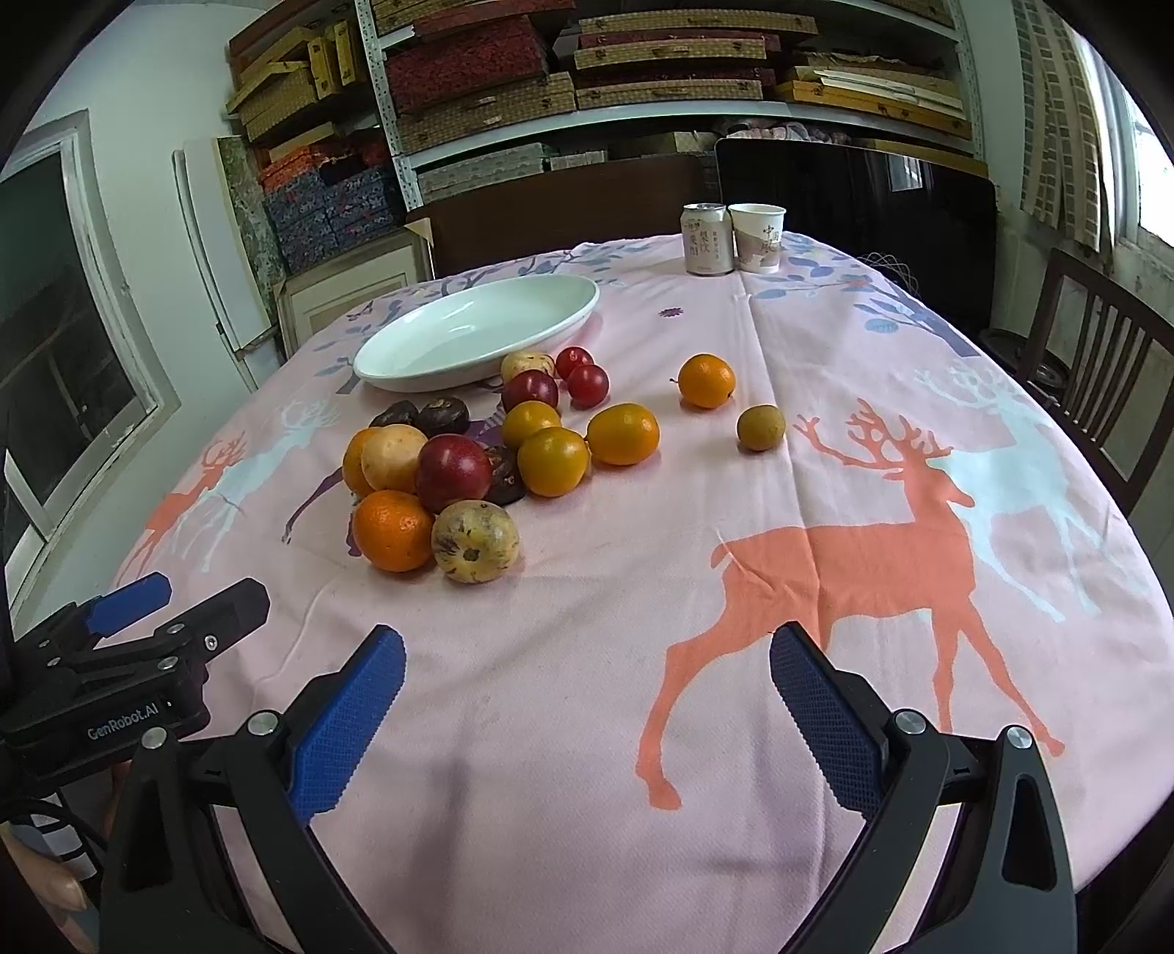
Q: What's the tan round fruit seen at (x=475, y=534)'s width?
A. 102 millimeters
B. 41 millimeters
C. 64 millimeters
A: B.
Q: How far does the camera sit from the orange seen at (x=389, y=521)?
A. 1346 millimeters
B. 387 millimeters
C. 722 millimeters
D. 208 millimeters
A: D.
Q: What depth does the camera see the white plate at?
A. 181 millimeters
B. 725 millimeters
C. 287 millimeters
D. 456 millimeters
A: D.
